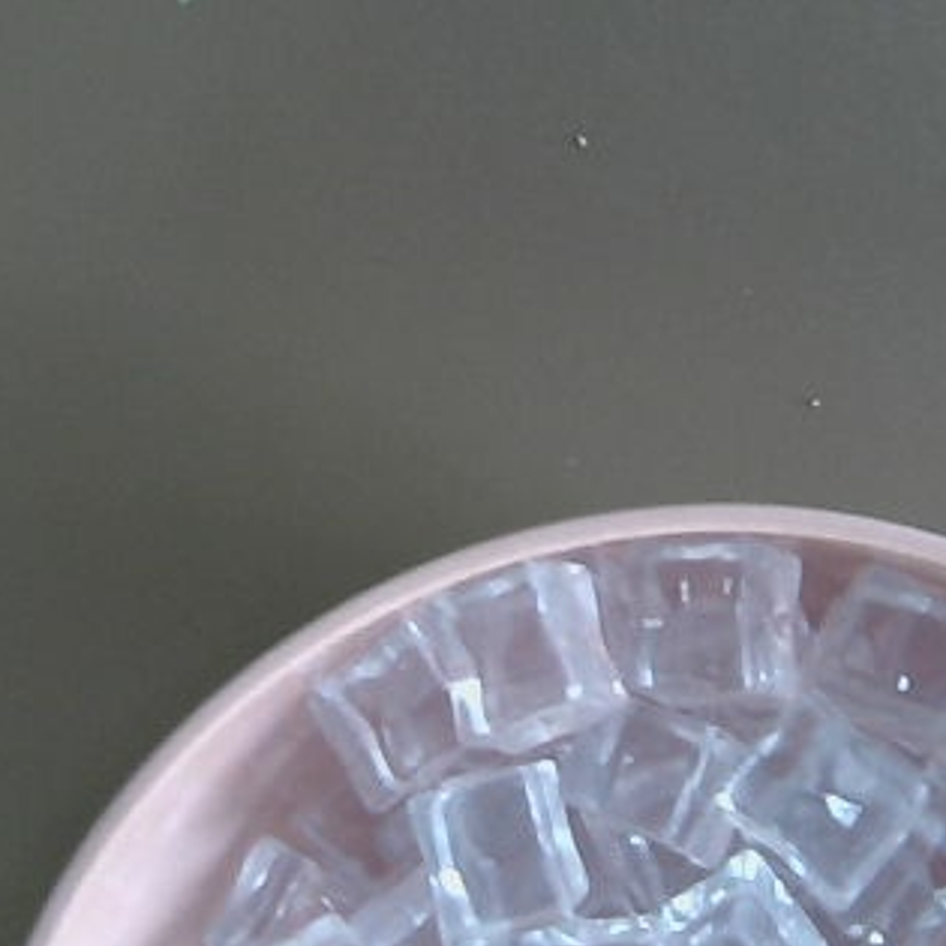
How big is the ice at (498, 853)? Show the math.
True size ≈ 2.4 cm
Edge pixels: (476, 776), (520, 925)
Apparent size = √((520 − 476)² + (925 − 776)²) = 155 px
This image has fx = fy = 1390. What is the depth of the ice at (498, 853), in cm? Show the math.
Distance = focal length × true size ÷ apparent size = 1390 × 2.4 ÷ 155 = 21.5 cm
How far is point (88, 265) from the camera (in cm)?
27.5
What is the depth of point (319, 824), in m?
0.238
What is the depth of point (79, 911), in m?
0.187
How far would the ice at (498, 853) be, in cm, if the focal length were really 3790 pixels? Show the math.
Distance = focal length × true size ÷ apparent size = 3790 × 2.4 ÷ 155 = 58.7 cm
